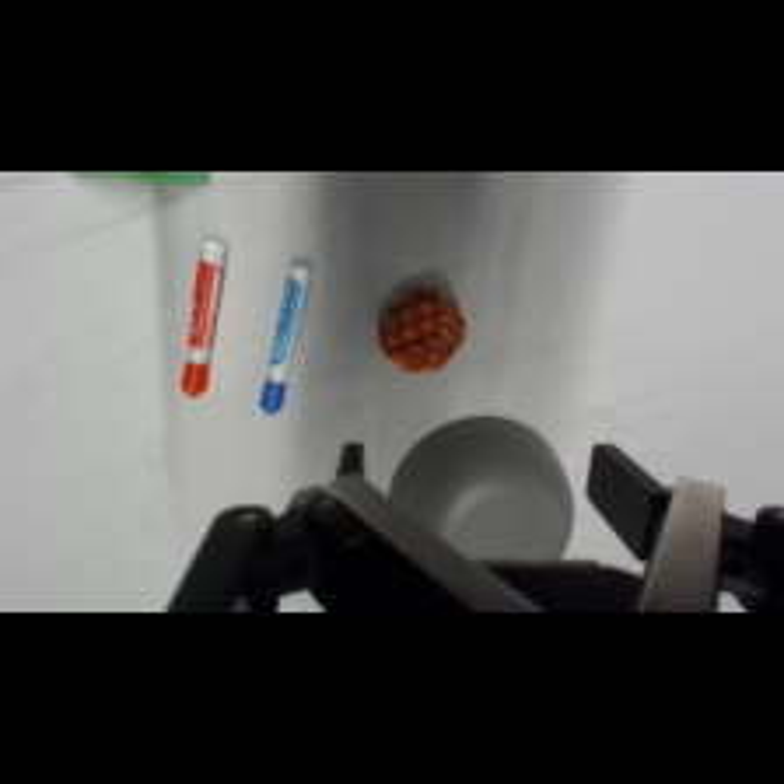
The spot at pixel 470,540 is 5 centimeters above the work surface.
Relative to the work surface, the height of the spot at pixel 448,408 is 0 centimeters.
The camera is 35 centimeters above the work surface.
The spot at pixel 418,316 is 4 centimeters above the work surface.
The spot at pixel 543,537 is 5 centimeters above the work surface.
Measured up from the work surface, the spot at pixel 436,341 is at 5 centimeters.
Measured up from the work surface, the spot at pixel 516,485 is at 4 centimeters.
